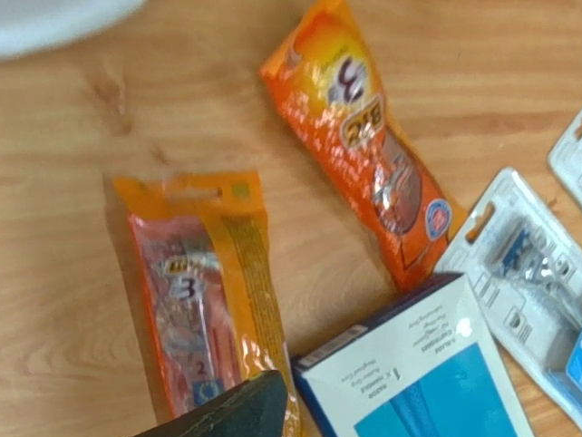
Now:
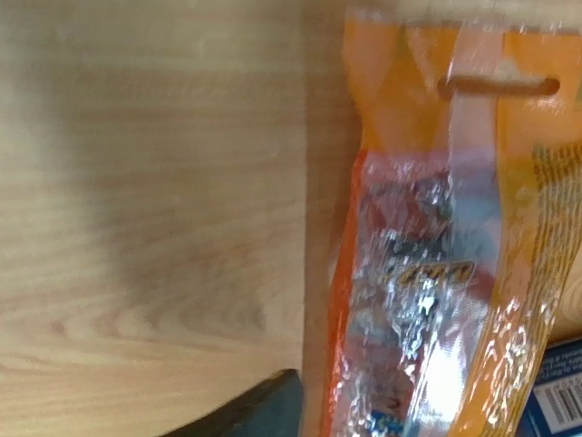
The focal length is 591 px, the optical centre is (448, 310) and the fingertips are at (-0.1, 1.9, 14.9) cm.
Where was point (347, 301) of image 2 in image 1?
[155, 325]
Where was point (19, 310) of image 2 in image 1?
out of view
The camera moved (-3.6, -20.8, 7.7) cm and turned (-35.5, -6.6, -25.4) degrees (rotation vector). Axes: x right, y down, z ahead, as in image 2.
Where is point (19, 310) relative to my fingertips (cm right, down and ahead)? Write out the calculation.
Match in image 1: out of view, so can't triangulate
Depth ≈ 13.2 cm
Right of the camera = (x - centre x) × depth / focal length = (19 - 448) × 13.2 / 591 = -9.6 cm
Down from the camera = (y - centre y) × depth / focal length = (310 - 310) × 13.2 / 591 = 0.0 cm
Offset = (right, down, depth) - fingertips = (-9.6, 0.0, 13.2) - (-0.1, 1.9, 14.9) = (-9.5, -1.9, -1.7) cm
Between the fingers? no
